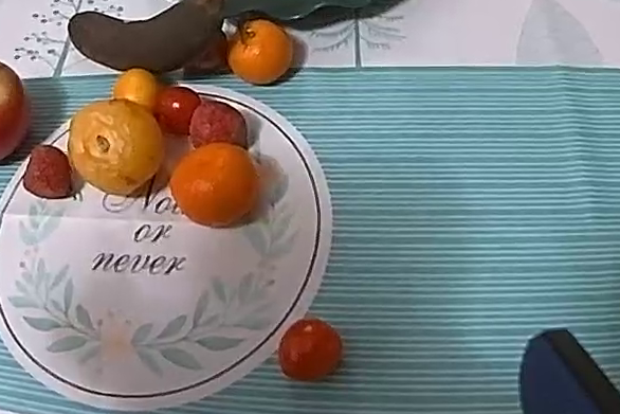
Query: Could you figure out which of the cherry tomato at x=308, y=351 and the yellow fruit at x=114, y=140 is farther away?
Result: the yellow fruit
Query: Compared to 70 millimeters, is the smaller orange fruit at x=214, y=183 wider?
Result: no
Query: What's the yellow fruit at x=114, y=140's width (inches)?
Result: 2.1 inches
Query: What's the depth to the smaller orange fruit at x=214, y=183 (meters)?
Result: 0.331 meters
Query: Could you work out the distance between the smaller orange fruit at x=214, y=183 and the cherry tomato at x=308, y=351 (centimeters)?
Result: 9.9 centimeters
